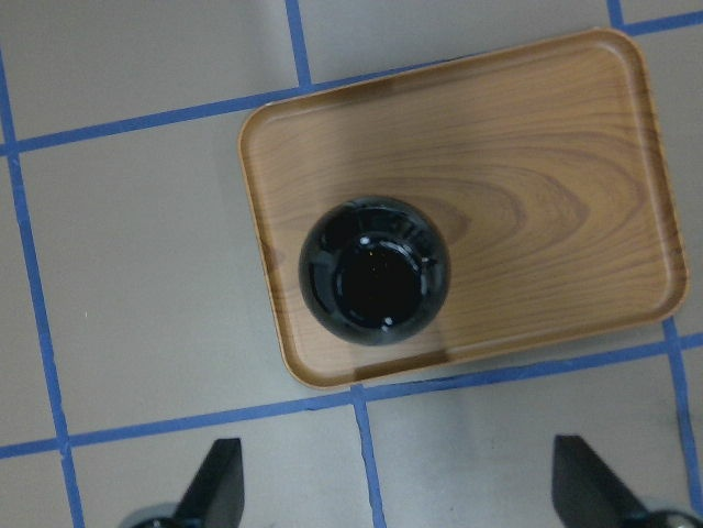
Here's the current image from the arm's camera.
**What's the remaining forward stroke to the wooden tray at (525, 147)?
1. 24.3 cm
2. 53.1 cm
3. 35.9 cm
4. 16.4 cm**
1

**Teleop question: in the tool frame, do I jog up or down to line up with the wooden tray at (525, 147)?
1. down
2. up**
2

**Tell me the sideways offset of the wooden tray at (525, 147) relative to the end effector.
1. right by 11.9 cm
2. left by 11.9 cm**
1

